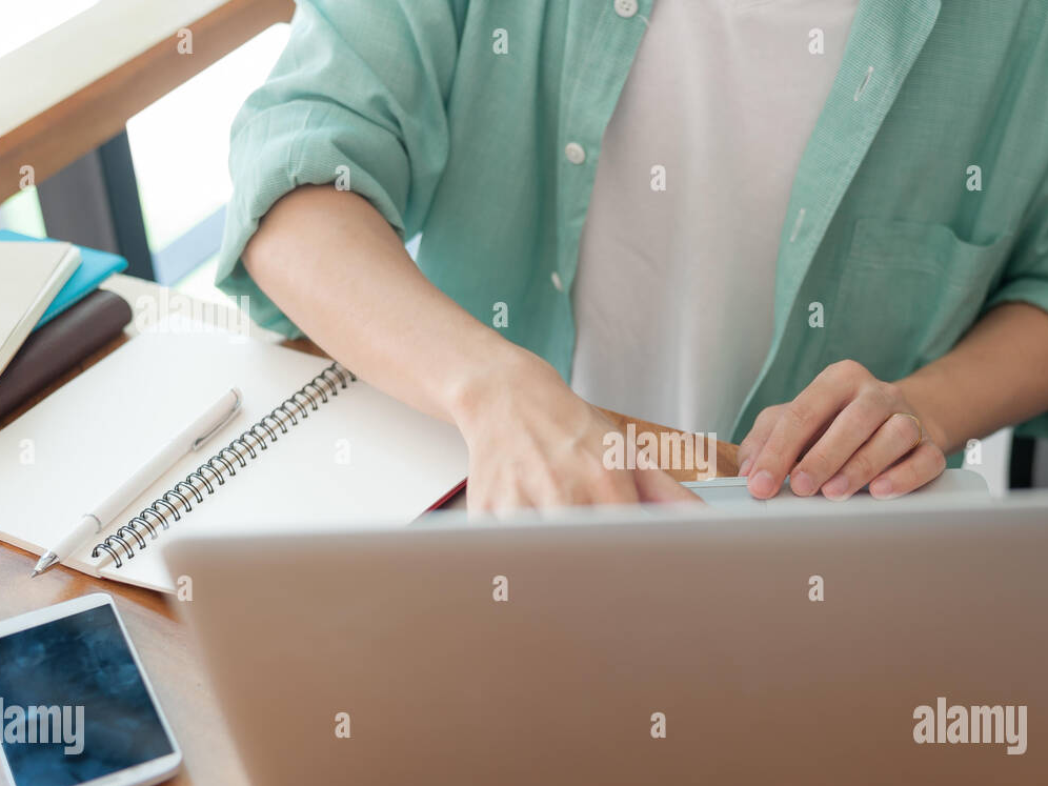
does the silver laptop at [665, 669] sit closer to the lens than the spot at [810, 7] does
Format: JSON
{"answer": true}
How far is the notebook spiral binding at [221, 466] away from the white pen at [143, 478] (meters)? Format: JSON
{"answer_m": 0.038}
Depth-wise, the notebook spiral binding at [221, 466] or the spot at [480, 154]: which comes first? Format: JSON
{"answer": "notebook spiral binding at [221, 466]"}
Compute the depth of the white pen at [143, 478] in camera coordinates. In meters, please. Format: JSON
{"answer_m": 0.816}
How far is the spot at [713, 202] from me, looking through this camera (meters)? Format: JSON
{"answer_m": 0.992}
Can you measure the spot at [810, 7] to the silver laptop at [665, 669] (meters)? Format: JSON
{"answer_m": 0.476}
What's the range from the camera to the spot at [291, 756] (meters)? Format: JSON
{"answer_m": 0.622}
